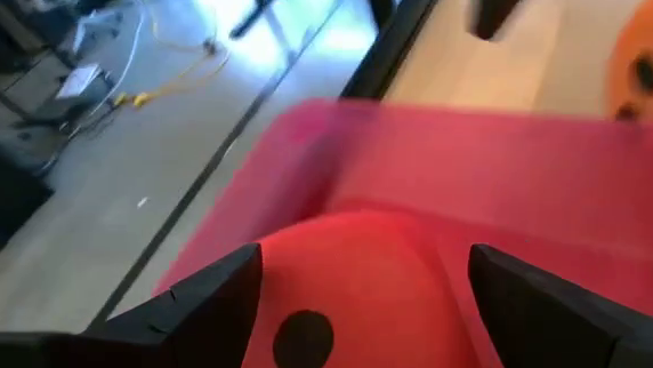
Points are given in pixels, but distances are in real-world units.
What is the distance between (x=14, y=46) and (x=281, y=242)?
4335 mm

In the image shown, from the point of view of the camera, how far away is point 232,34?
8.983 ft

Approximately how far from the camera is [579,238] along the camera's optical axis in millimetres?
173

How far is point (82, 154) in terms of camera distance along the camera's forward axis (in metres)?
2.404

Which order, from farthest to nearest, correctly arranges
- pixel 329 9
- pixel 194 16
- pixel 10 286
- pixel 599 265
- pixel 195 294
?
pixel 194 16, pixel 329 9, pixel 10 286, pixel 599 265, pixel 195 294

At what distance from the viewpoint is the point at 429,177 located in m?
0.223

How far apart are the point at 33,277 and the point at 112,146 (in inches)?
34.71

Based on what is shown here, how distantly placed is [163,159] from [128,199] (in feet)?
0.911

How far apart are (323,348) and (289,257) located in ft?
0.089

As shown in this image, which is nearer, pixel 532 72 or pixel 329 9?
pixel 532 72

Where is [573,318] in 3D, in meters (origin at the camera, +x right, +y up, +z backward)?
(0.045, -0.024, -0.065)

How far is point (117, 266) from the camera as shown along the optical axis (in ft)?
5.293

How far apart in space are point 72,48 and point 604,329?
460.1cm

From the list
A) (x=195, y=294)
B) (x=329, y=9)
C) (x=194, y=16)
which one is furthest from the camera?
(x=194, y=16)

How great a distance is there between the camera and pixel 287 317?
0.327 ft

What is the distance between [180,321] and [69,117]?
129.17 inches

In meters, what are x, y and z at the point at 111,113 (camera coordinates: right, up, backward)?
(-1.534, 0.500, -2.641)

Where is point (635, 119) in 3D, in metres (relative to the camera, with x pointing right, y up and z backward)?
(0.142, 0.030, -0.169)

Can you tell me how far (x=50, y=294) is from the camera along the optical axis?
1.658 metres

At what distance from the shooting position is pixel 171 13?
3.542 meters

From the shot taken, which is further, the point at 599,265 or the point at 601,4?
the point at 601,4

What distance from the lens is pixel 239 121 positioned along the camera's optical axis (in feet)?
6.519

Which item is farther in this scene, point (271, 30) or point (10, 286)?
point (271, 30)
